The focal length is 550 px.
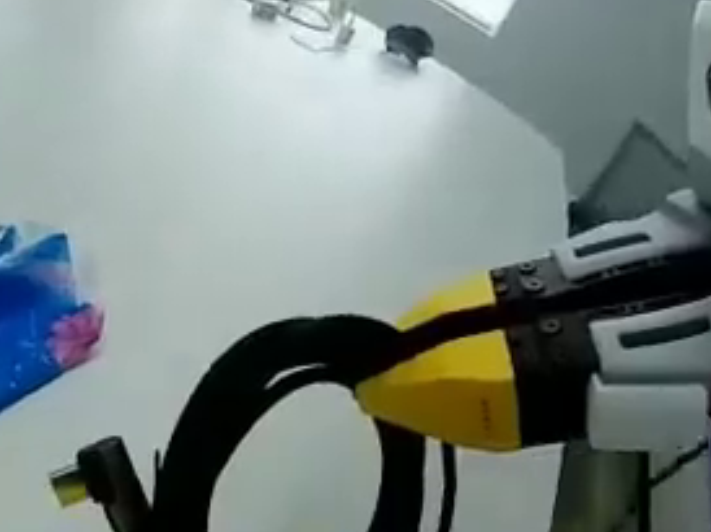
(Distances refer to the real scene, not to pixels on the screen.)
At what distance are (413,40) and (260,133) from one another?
918 millimetres

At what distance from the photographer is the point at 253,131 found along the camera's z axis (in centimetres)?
57.5

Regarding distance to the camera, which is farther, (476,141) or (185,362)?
(476,141)

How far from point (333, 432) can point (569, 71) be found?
6.278 feet

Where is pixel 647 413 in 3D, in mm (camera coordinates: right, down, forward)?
(72, 32, 114)

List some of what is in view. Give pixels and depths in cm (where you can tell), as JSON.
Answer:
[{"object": "coiled black cable", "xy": [247, 369]}, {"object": "white table", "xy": [118, 79], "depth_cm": 53.1}]

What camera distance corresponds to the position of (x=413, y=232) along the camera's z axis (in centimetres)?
57.9

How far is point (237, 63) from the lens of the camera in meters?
0.73

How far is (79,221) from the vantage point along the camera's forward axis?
0.34m

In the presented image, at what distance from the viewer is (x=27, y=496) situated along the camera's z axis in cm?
19.3

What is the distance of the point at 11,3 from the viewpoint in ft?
1.91

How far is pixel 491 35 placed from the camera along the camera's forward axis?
6.221 feet

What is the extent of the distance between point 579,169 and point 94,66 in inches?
72.78

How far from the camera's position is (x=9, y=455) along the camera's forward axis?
0.20 meters

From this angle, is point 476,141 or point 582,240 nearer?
point 582,240

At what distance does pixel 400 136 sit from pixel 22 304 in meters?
0.65

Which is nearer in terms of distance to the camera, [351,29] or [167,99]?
[167,99]

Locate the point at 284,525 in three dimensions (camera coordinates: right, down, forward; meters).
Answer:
(-0.030, 0.132, 0.256)
